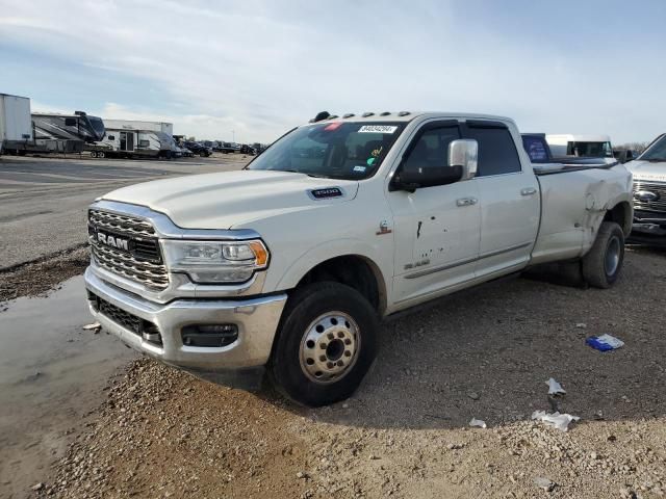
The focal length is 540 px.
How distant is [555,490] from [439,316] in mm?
2604

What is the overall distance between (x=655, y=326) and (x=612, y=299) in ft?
2.80

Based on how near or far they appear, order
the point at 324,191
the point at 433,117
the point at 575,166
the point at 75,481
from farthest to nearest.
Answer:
the point at 575,166 → the point at 433,117 → the point at 324,191 → the point at 75,481

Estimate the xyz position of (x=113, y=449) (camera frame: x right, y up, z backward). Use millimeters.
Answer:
(-1246, -1140, -3072)

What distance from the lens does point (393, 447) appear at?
3.10 m

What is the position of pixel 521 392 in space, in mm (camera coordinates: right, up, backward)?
(1310, -993, -3746)

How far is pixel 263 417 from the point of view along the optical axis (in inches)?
135

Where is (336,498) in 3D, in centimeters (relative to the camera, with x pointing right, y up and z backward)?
(2, -124, -268)

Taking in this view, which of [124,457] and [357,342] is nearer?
[124,457]

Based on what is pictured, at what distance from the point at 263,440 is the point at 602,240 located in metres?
4.64

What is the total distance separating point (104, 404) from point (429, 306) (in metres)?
2.47

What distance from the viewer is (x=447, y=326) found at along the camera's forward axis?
4.99m

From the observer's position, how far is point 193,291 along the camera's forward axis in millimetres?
2969

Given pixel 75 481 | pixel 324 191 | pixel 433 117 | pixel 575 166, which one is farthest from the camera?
pixel 575 166

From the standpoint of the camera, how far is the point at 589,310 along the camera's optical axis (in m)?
5.48

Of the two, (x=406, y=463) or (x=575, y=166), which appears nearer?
(x=406, y=463)

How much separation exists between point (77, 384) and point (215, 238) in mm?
1800

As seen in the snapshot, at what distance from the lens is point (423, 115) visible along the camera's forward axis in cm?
431

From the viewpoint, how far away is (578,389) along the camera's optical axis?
379 centimetres

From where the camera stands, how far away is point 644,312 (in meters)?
5.44

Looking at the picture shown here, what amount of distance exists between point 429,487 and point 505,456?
0.53m

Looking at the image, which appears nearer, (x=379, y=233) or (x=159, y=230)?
(x=159, y=230)

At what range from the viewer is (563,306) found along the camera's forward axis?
561 cm
